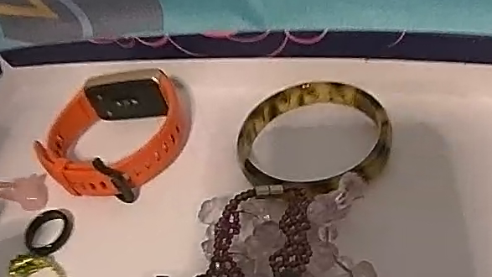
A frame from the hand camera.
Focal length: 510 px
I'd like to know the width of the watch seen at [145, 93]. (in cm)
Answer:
I'd put it at 7 cm.
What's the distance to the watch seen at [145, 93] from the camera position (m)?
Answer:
I'd say 0.23 m.
